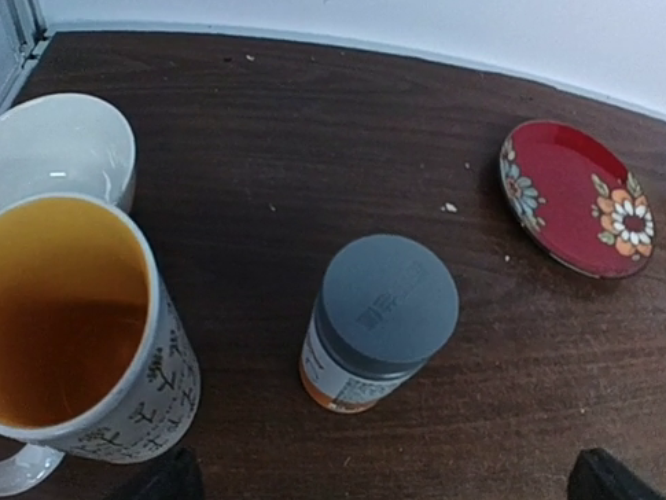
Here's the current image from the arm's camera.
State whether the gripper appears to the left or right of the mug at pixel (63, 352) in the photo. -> Right
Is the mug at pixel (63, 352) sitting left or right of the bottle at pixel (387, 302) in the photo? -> Left
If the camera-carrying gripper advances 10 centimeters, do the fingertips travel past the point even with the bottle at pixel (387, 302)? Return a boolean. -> True
